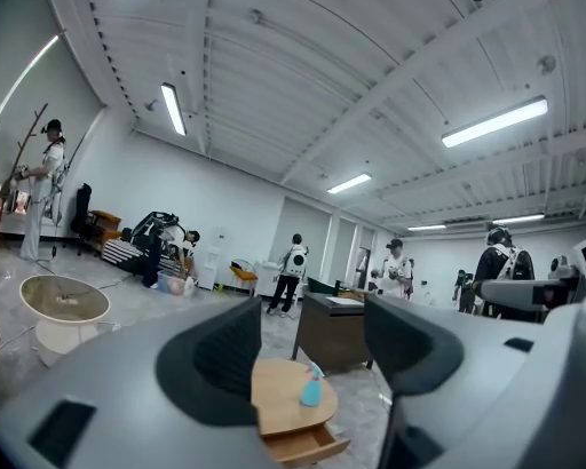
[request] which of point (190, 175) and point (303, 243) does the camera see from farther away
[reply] Point (303, 243).
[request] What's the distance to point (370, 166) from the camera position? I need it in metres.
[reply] 2.68m.
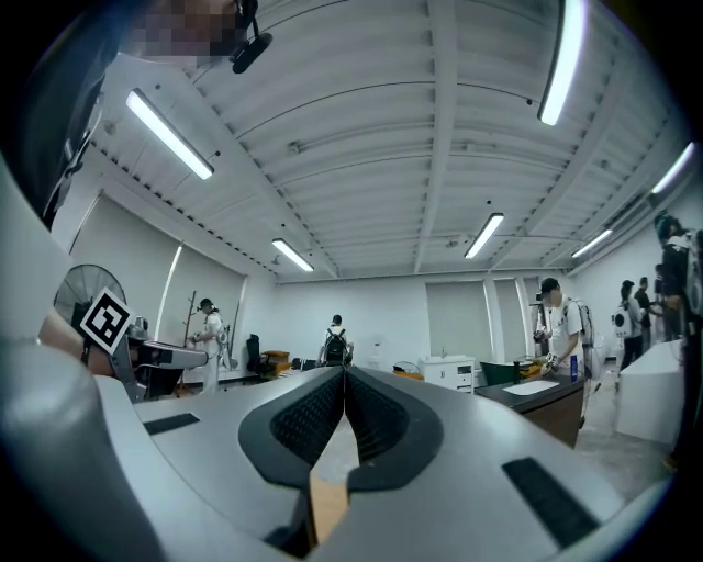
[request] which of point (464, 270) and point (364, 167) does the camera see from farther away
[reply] Point (464, 270).
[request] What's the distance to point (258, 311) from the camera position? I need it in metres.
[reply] 3.92m.
